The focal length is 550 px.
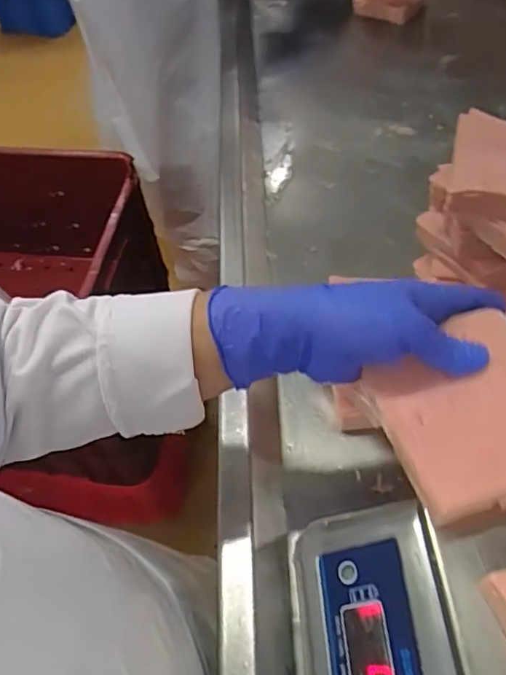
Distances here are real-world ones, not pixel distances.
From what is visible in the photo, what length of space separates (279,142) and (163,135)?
0.562 metres

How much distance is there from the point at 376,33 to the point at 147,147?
57.1 cm

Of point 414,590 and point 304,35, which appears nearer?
point 414,590

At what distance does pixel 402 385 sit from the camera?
30.9cm

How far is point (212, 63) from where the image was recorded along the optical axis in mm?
1127

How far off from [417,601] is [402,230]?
41.6 cm

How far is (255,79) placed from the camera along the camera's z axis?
0.827 meters

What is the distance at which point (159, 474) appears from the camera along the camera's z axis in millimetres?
1077

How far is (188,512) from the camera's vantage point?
1092 millimetres

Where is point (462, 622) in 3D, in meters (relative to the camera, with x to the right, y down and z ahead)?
(0.107, 0.144, 0.283)

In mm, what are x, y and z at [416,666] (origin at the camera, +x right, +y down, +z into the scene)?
(89, 179, 307)

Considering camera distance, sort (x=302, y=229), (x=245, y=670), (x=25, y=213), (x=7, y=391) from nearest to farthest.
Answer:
(x=7, y=391) < (x=245, y=670) < (x=302, y=229) < (x=25, y=213)

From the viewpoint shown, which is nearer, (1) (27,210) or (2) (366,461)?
(2) (366,461)

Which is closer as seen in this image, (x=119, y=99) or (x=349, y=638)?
(x=349, y=638)

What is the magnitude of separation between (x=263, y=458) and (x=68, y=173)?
2.157 ft

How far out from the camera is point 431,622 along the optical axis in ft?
1.021

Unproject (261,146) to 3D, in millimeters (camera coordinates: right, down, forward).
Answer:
(11, -255, 716)

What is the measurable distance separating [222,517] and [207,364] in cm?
18.0

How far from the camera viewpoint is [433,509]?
0.298 m

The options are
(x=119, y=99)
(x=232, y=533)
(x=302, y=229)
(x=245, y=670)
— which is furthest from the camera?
(x=119, y=99)

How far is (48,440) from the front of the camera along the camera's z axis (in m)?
0.331

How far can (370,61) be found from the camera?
2.733 ft

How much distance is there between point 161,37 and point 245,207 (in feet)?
2.114
